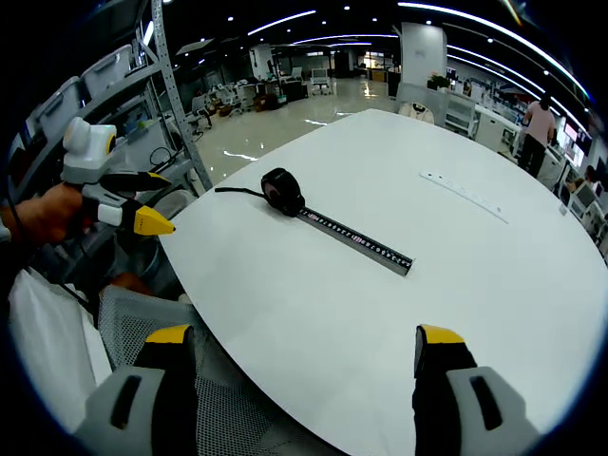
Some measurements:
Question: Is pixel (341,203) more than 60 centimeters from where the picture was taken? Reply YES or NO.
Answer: NO

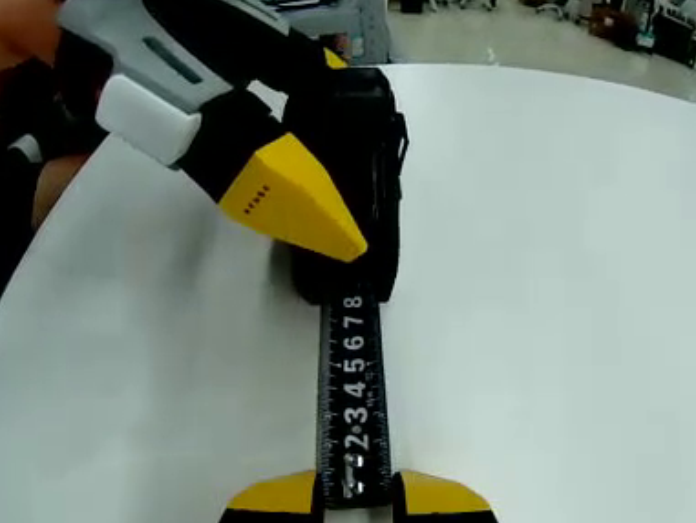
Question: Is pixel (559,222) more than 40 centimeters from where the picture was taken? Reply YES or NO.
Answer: NO

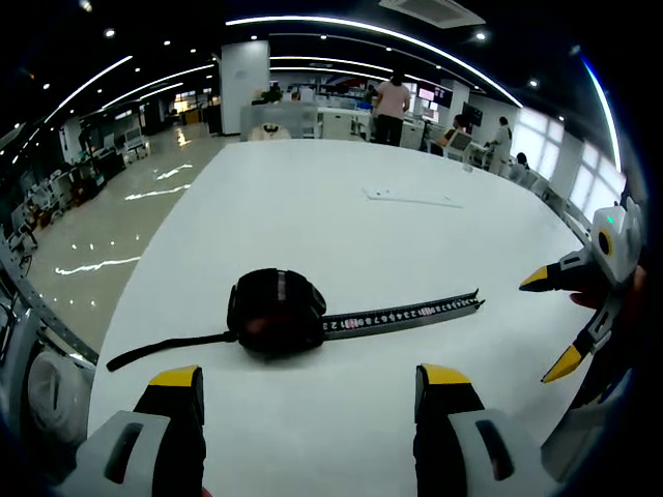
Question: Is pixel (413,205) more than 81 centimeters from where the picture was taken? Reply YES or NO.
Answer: NO

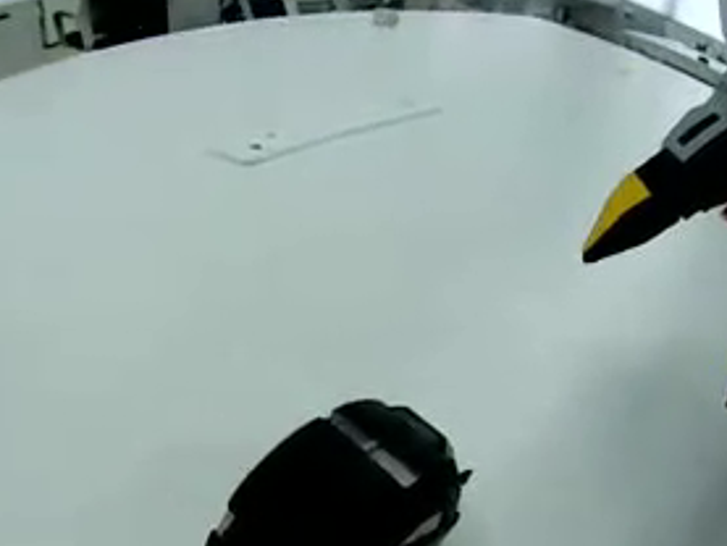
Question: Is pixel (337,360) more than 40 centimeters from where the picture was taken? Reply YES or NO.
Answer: NO

